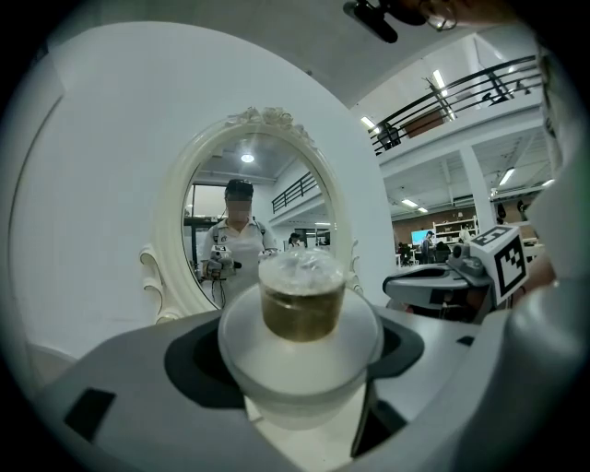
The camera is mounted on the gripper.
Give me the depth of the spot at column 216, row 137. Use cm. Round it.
It's 28 cm away.

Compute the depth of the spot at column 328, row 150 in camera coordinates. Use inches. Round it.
Somewhere near 20 in.

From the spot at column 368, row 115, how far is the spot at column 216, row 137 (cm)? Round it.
~543 cm

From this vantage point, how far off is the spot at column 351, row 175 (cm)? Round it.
About 57 cm from the camera.

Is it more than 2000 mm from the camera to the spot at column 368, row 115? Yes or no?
yes

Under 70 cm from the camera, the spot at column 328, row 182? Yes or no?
yes

